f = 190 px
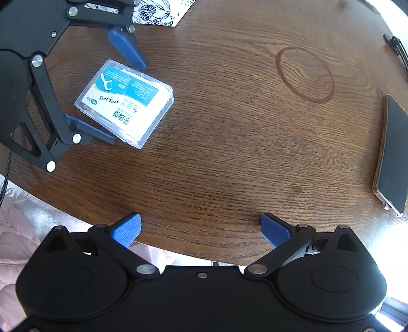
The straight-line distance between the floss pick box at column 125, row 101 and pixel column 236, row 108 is 9.7 cm.
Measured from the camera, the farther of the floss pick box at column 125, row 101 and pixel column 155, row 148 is pixel column 155, row 148.
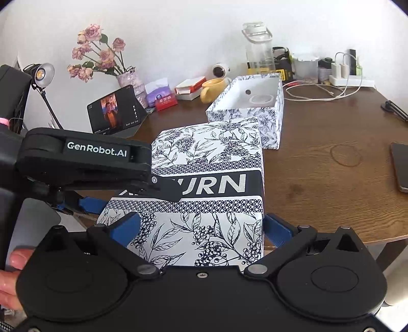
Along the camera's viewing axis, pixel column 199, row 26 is 69.3 cm out.
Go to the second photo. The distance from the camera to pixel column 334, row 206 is 24.2 cm.
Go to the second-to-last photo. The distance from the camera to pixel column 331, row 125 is 16.3 cm.
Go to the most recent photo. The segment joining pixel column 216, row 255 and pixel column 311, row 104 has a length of 53.1 cm.
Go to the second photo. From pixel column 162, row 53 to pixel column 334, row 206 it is 97.1 cm.
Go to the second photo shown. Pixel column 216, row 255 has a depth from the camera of 11.3 cm.
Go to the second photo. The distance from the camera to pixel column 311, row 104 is 46.1 cm.
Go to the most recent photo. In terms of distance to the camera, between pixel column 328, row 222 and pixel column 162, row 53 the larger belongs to pixel column 162, row 53.
